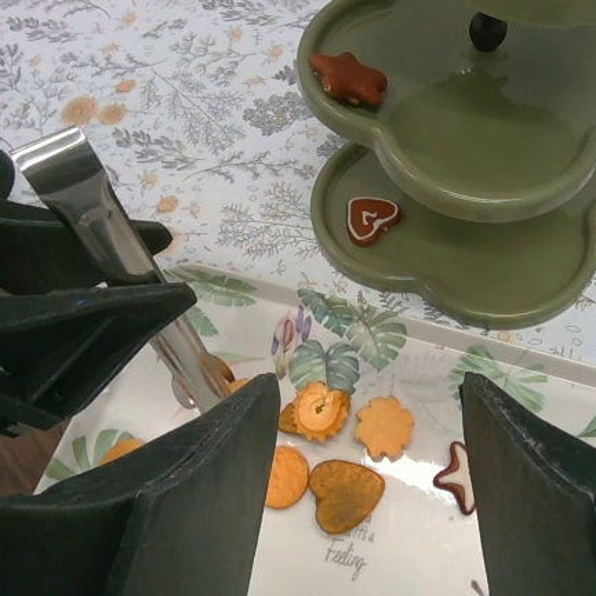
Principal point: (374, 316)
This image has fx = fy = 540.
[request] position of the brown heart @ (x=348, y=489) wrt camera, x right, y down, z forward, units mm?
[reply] (-18, 120, 376)
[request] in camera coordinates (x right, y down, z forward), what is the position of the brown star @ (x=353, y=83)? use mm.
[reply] (-13, -143, 331)
